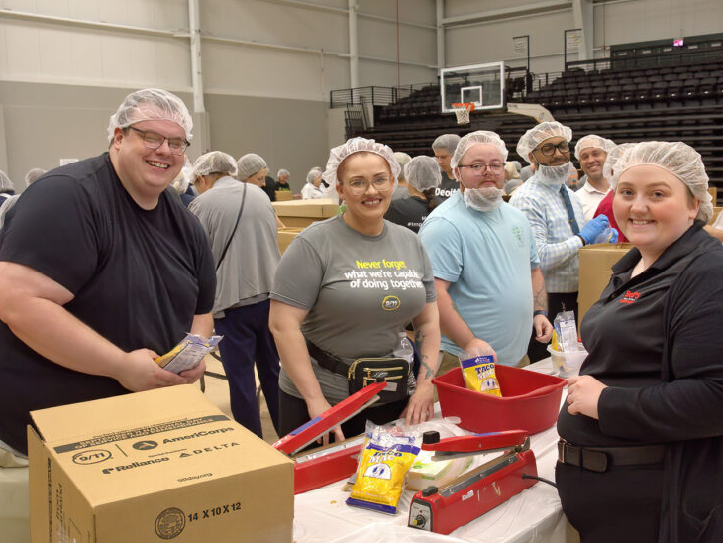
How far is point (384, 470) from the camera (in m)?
1.488
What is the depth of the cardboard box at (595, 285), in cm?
286.5
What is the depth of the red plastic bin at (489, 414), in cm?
185.7
